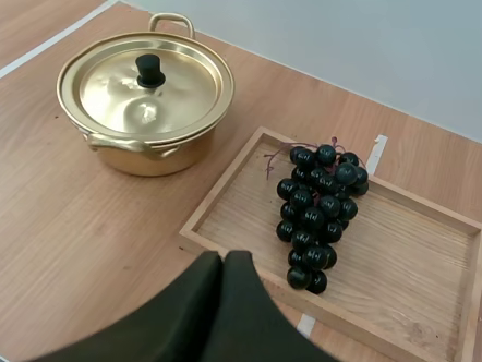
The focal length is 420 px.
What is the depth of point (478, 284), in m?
0.38
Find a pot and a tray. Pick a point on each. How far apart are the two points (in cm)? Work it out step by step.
Pot: pixel (145, 144), depth ≈ 36.8 cm
Tray: pixel (413, 261), depth ≈ 40.1 cm
Difference across the image ≈ 26.8 cm
Depth difference = 40.1 − 36.8 = 3.3 cm
Straight-line distance = √(difference across the image² + depth difference²) = √(26.8² + 3.3²) = 27.0 cm
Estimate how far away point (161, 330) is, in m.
0.07
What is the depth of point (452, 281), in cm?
39.1
